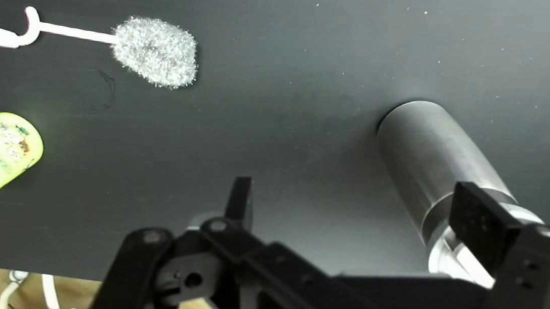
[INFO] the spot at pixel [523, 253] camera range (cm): 9.6
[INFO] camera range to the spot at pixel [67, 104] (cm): 50.6
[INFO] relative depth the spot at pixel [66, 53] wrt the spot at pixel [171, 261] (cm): 36.7
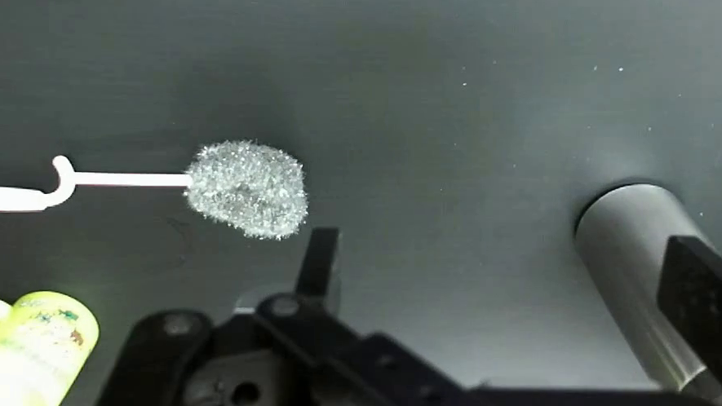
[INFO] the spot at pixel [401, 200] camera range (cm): 52.3
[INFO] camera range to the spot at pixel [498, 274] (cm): 55.9
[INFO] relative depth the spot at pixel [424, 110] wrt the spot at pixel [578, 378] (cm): -14.7
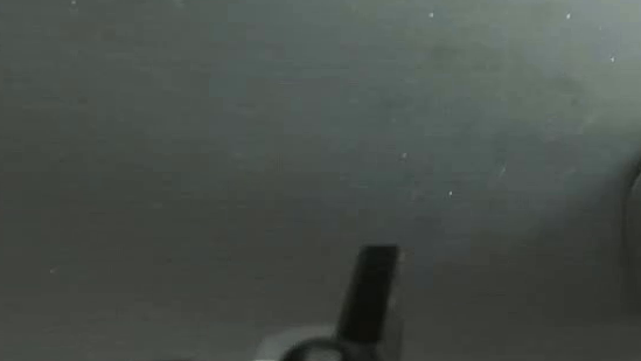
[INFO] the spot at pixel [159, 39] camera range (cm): 45.4
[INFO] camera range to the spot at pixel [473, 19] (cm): 40.5
